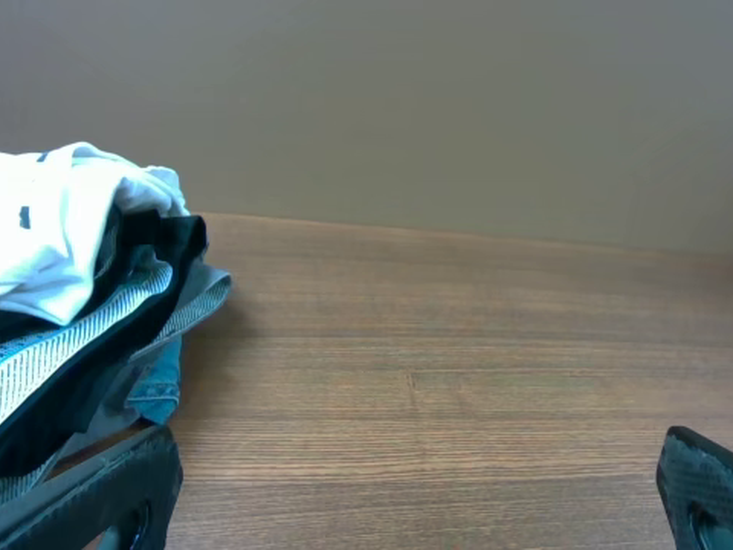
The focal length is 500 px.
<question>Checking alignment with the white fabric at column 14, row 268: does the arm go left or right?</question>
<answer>My answer: left.</answer>
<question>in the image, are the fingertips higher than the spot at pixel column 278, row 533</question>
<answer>Yes.</answer>
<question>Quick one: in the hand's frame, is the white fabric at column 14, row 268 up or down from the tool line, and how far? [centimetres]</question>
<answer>The gripper should go 2.2 centimetres down.</answer>
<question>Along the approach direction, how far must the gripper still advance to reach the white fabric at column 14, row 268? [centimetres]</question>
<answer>About 13.0 centimetres.</answer>
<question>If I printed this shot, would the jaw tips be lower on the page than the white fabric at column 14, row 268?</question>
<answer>Yes.</answer>
